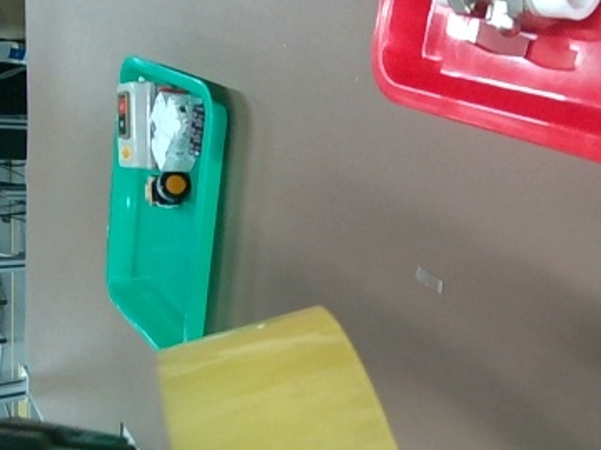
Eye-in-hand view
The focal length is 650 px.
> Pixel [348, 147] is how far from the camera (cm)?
about 52.9 cm
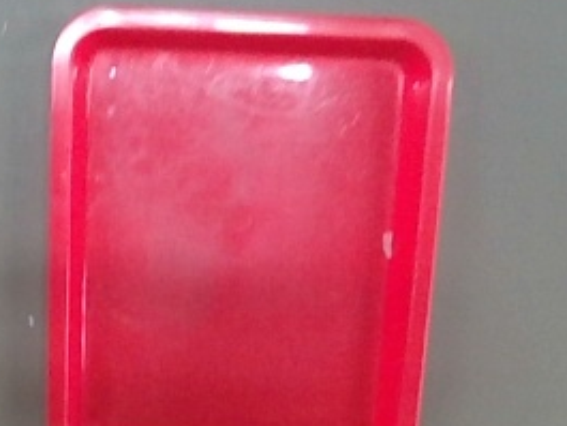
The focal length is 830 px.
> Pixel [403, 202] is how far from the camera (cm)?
about 60.9 cm
